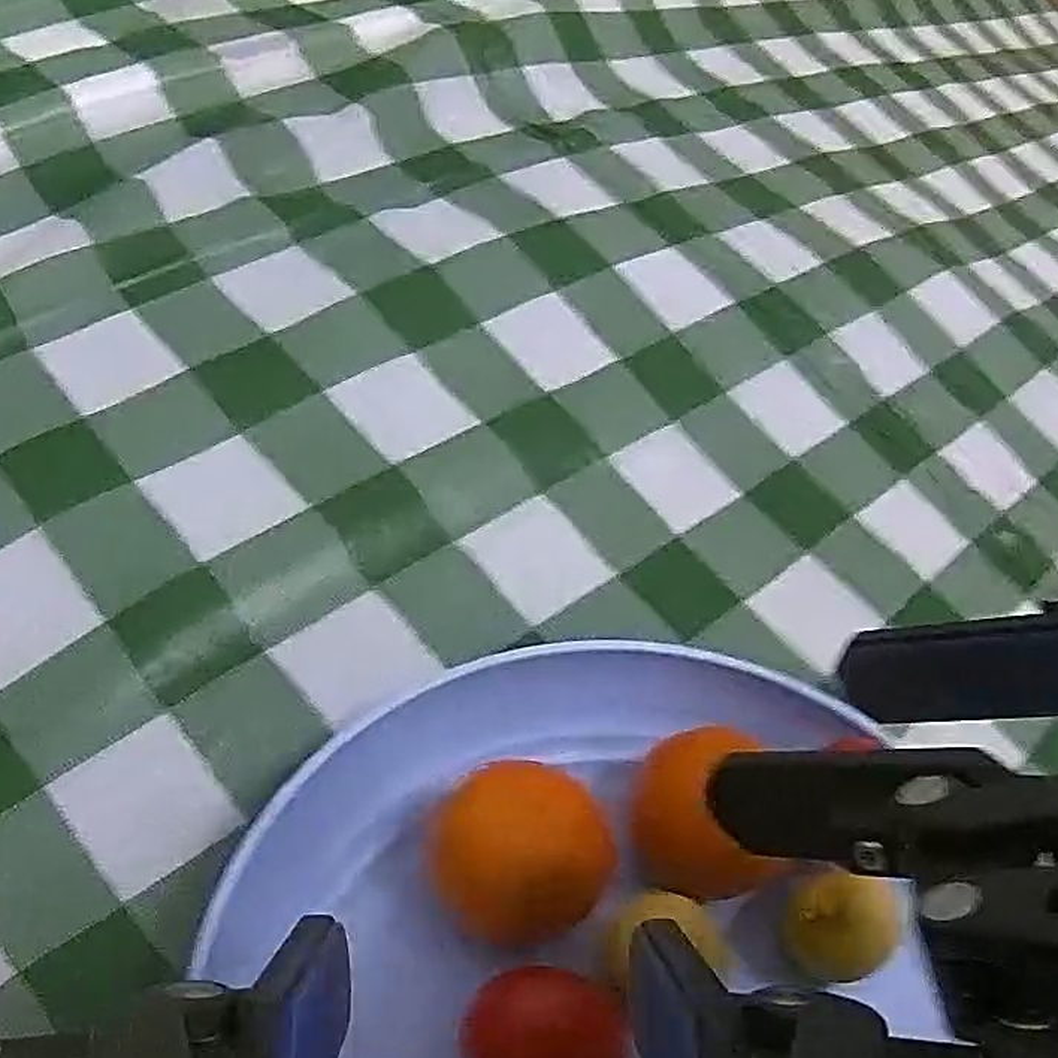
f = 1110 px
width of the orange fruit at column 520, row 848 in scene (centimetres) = 3.7
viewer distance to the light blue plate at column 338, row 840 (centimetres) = 22.4
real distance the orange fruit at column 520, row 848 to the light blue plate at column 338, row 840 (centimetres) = 3.8
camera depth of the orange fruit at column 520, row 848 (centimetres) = 21.6
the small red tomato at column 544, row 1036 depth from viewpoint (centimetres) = 20.1
